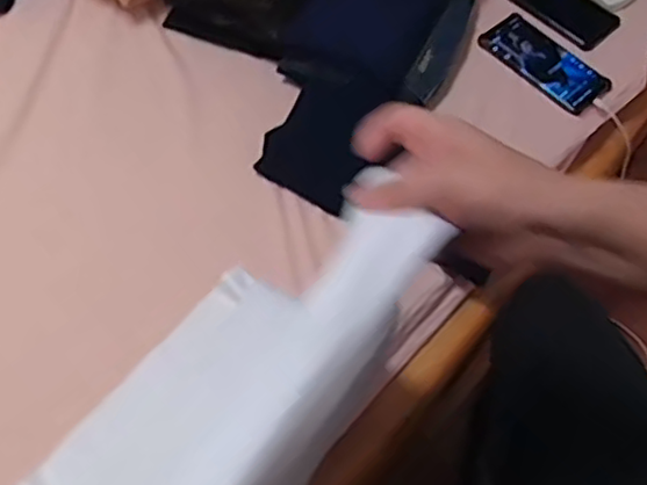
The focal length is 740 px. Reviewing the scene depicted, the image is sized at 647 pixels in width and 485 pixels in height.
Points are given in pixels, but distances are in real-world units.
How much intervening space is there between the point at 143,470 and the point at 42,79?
0.463 m

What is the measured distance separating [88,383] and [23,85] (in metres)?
0.351

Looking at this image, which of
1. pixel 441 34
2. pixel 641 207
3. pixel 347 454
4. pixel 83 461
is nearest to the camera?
pixel 641 207

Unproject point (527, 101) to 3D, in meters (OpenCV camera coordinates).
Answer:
(0.259, -0.179, 0.901)

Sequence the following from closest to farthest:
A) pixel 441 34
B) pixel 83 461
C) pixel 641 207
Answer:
pixel 641 207 → pixel 83 461 → pixel 441 34

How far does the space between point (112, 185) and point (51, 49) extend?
235 millimetres

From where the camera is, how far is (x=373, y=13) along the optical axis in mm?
824

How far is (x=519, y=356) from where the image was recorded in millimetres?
695

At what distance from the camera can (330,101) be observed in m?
0.820

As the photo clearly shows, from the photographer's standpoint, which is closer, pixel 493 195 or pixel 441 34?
pixel 493 195

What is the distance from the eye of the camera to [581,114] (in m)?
0.873

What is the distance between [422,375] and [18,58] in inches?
23.30

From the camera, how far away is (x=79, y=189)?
0.784m

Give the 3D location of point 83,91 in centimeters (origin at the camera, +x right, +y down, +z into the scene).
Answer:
(-26.9, -17.3, 84.2)

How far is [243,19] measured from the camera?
0.876 m

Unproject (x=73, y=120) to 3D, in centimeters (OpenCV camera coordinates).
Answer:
(-27.0, -13.6, 81.8)

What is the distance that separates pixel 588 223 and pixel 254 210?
1.438 feet

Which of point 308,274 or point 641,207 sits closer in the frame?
point 641,207

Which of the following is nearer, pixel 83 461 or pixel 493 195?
pixel 493 195

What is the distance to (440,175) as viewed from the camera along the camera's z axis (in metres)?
0.429

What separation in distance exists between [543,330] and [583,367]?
5.1cm

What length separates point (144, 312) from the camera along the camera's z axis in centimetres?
76.0

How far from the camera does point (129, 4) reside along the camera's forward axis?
3.090 ft
